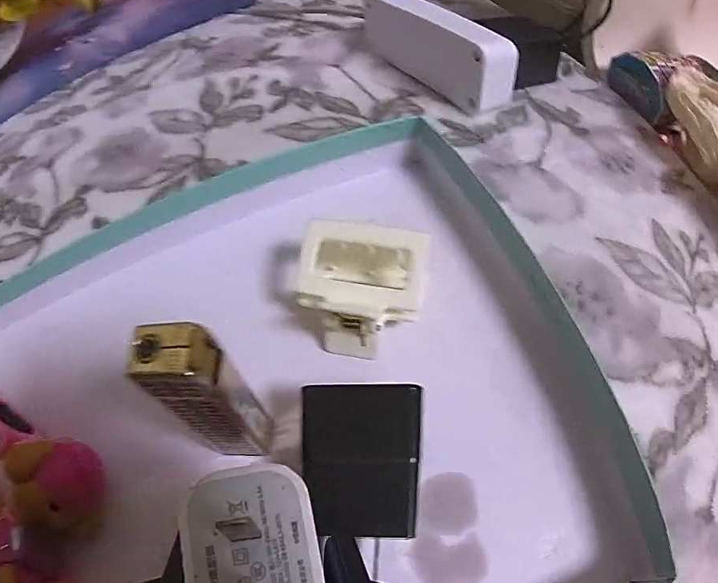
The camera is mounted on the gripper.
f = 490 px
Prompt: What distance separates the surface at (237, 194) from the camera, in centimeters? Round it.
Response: 24 cm

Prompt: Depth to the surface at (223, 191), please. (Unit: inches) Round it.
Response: 9 in

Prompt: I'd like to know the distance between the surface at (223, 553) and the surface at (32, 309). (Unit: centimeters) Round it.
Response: 22 cm

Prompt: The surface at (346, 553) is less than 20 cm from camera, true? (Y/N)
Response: Y

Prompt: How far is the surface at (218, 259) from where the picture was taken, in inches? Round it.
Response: 9 in

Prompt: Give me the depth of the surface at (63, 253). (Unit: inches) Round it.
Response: 8 in

